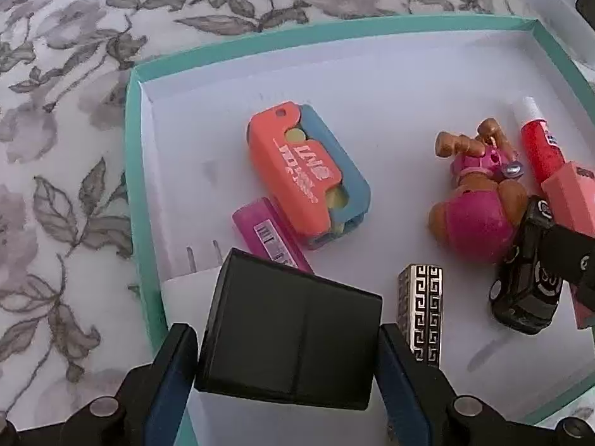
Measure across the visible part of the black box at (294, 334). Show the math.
Physical span ≈ 3.8 cm
Edges: (278, 404), (309, 273)
Span in the image = √((309 − 278)² + (404 − 273)²) = 135 px
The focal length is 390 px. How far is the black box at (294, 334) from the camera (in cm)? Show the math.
Depth = focal length × physical span ÷ span in the image = 390 × 3.8 ÷ 135 = 11.0 cm
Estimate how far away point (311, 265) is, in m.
0.181
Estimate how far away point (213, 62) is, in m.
0.207
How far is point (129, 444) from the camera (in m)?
0.064
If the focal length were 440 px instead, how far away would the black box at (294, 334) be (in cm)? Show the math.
Depth = focal length × physical span ÷ span in the image = 440 × 3.8 ÷ 135 = 12.4 cm
